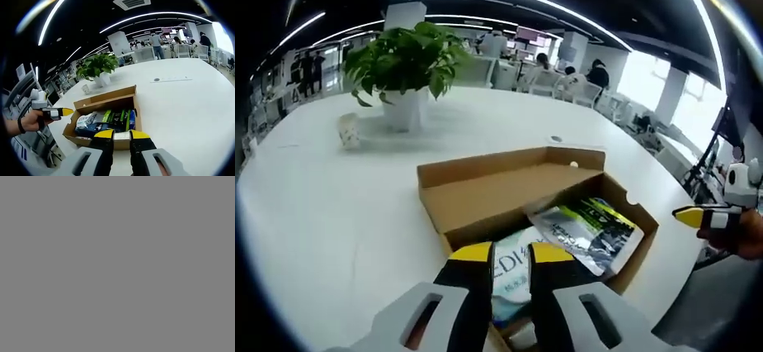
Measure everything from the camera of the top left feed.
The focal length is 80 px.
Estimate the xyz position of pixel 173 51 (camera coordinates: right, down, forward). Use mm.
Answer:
(1875, -1580, 2034)

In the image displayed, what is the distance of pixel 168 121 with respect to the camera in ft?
0.72

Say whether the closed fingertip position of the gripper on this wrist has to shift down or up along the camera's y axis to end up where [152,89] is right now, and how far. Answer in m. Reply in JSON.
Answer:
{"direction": "up", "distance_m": 0.084}

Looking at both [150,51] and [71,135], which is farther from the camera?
[150,51]

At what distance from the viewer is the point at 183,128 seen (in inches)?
6.66

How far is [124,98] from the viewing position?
10.77 inches

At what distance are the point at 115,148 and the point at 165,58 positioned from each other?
316.1cm

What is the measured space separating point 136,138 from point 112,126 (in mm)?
143

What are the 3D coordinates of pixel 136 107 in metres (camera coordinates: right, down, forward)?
(0.048, 0.041, 0.236)

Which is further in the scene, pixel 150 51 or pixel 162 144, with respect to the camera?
pixel 150 51

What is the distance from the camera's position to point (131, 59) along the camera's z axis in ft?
14.14

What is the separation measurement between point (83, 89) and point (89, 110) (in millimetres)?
439

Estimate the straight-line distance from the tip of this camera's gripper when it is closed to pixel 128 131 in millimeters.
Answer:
68

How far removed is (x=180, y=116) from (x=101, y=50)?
6.21 meters

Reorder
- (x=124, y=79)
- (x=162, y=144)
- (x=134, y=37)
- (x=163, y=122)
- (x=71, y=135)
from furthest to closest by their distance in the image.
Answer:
(x=134, y=37) → (x=124, y=79) → (x=71, y=135) → (x=163, y=122) → (x=162, y=144)

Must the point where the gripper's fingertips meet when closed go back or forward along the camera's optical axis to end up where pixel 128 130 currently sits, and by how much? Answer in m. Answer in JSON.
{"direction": "forward", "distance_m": 0.062}

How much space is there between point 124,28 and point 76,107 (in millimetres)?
6006

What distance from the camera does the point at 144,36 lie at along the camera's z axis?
472.4 centimetres

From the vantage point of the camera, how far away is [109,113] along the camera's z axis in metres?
0.28

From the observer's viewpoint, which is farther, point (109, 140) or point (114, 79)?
point (114, 79)

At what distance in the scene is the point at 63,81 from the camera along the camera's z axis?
4.66 m

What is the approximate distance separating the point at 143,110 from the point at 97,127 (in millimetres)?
191

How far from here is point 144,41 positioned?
4.95 m

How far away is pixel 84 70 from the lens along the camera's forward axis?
22.69 inches

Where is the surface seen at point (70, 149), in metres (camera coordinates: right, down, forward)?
(-0.233, 0.255, 0.234)

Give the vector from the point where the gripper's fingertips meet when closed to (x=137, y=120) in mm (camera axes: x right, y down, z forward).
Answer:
(30, 13, 66)

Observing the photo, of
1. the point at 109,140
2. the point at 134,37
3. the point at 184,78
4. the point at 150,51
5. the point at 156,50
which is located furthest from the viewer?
the point at 134,37
